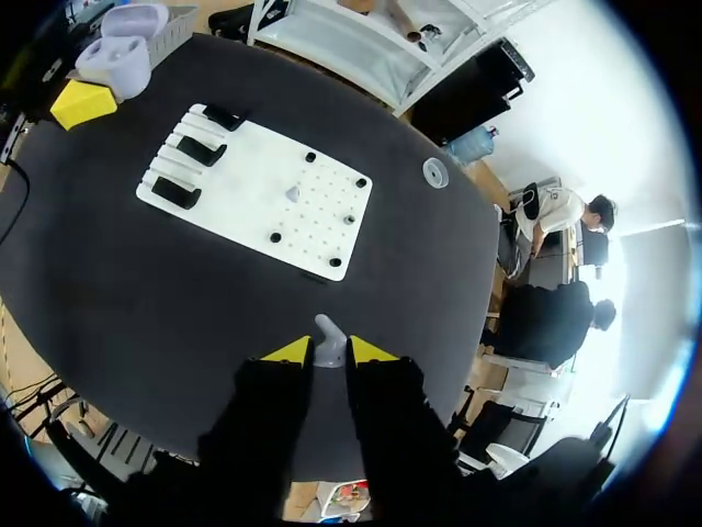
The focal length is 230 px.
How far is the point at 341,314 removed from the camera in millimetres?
300

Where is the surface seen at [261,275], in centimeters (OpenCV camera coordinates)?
(-9.0, 2.2, 26.4)

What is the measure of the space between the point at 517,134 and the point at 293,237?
2.109m

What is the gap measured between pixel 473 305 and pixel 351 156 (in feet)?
1.232

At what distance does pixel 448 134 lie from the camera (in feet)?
4.501

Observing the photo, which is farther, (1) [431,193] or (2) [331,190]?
(1) [431,193]

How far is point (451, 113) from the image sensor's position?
119.9cm

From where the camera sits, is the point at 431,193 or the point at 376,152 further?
the point at 431,193

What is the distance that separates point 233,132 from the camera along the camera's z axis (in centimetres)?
25.6

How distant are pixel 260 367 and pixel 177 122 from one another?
33.9 centimetres

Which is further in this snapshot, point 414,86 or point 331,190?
point 414,86

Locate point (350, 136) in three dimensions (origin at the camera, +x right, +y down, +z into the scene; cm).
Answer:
(2.1, -19.0, 33.5)

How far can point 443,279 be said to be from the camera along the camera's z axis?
384 millimetres

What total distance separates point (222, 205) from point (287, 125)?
0.503 feet

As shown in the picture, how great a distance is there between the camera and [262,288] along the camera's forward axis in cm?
26.3

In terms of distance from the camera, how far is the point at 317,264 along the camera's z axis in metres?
0.287

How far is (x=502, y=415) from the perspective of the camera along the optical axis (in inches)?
35.74
